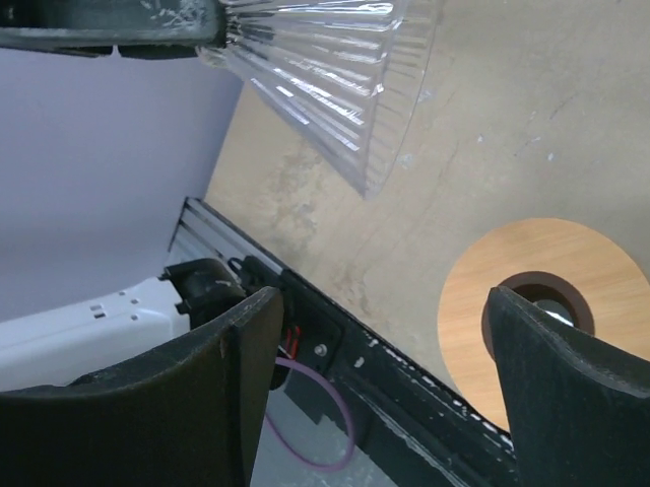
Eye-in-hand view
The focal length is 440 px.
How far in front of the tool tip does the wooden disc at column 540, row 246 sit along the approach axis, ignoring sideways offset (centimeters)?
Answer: 7.0
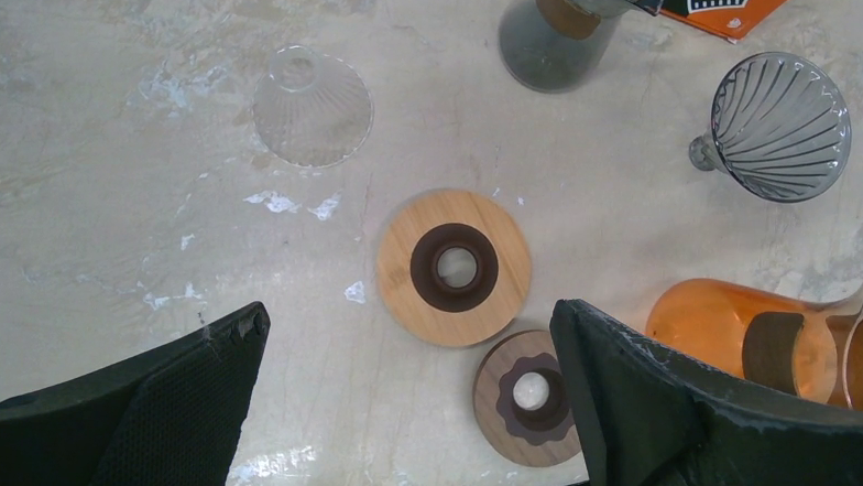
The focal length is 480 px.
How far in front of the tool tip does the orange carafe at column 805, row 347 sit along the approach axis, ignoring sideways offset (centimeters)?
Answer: 3.5
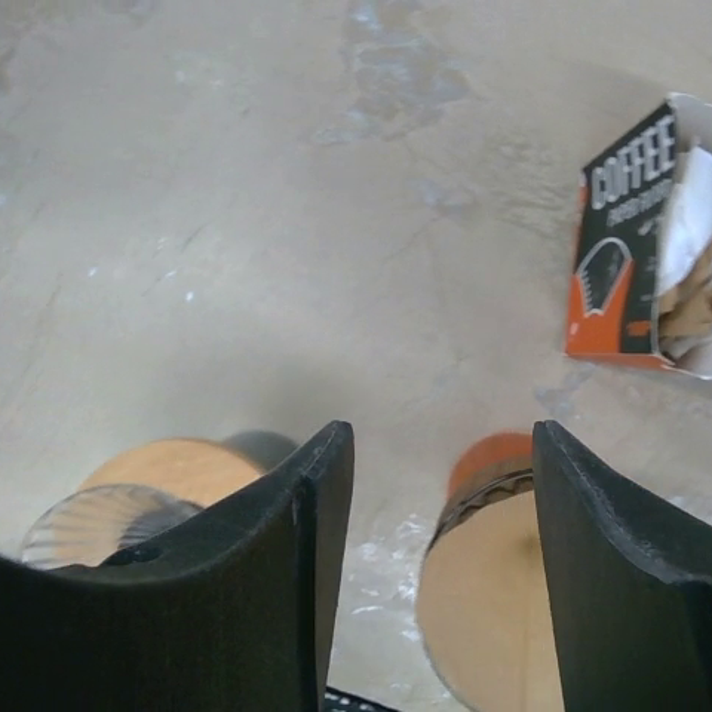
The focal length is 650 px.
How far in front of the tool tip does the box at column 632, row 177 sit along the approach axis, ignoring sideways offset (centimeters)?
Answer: 23.7
